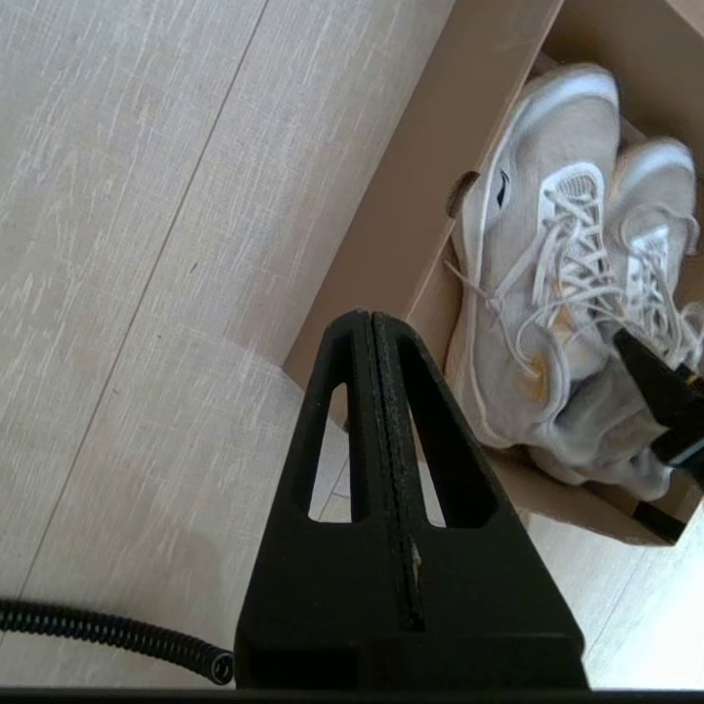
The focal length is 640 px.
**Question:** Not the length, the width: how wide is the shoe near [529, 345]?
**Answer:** 11.8 cm

